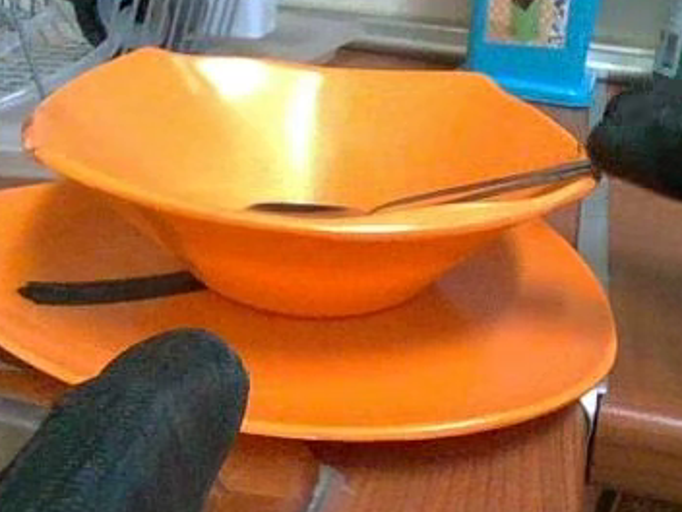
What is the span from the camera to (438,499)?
200mm

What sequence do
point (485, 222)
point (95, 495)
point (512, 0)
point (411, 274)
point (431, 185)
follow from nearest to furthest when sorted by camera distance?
point (95, 495), point (485, 222), point (411, 274), point (431, 185), point (512, 0)

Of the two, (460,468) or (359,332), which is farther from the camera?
(359,332)

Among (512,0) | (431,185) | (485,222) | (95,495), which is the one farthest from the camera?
(512,0)

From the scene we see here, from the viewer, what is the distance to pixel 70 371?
0.715ft

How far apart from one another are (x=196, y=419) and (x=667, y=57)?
63.8cm

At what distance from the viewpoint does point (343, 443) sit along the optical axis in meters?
0.22

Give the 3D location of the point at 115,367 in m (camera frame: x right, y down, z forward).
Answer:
(-0.024, 0.012, 0.086)

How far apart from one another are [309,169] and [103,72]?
0.293ft

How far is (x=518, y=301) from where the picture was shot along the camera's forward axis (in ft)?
0.92

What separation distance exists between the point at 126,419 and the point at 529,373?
185 millimetres

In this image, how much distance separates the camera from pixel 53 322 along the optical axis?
0.821ft

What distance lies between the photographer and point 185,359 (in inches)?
3.51

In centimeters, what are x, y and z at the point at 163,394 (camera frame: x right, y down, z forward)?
(-1.8, 1.4, 8.0)

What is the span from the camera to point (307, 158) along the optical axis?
347mm

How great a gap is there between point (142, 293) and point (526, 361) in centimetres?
13.1

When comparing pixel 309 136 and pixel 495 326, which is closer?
pixel 495 326

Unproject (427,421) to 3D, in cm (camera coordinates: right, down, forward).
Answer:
(2.2, 4.3, 19.9)

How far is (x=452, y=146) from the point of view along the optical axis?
1.088 ft

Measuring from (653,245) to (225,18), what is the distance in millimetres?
398

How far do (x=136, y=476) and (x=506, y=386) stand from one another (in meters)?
0.18

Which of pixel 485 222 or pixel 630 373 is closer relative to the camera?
pixel 485 222

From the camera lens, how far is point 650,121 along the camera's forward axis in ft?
0.71
